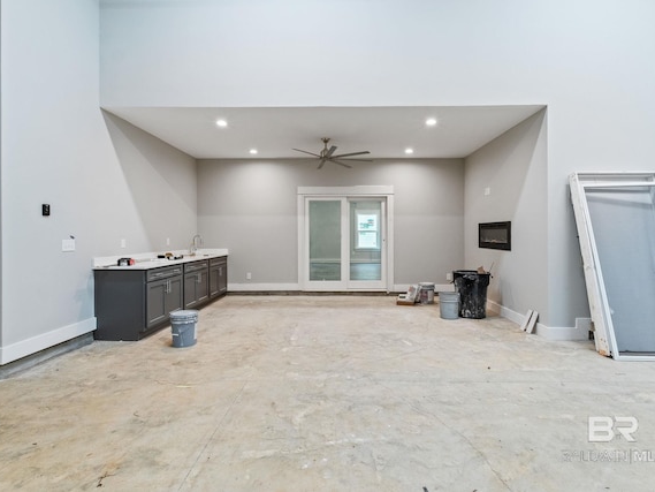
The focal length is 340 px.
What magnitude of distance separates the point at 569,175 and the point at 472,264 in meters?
2.83

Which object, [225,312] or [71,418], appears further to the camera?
[225,312]

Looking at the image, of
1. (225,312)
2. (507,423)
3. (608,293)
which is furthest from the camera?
(225,312)

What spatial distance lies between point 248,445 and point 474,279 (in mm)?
4041

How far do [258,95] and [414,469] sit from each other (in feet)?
13.5

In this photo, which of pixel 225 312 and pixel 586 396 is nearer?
pixel 586 396

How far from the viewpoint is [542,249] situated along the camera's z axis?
4.14 metres

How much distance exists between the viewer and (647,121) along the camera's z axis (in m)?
4.00

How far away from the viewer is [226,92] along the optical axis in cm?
423

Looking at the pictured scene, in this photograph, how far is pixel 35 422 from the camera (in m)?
2.32

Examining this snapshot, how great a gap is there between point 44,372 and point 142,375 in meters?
0.93

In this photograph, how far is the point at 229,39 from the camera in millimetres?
4220

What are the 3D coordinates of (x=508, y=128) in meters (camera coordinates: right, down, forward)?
(2.67, -1.73, 4.97)

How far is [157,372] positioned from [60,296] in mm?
1494

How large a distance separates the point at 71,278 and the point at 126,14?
10.6 ft

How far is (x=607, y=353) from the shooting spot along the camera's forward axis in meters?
3.44

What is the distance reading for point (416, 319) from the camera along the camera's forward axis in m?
5.08

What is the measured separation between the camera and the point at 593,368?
3.16m

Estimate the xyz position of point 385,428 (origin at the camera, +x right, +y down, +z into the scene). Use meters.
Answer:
(0.37, 1.17, 2.18)

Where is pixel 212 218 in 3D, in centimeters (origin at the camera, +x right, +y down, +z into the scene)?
(-241, -58, 723)

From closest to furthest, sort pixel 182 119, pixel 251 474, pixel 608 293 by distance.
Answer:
1. pixel 251 474
2. pixel 608 293
3. pixel 182 119

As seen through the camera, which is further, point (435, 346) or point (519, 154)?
point (519, 154)

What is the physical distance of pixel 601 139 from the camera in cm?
402
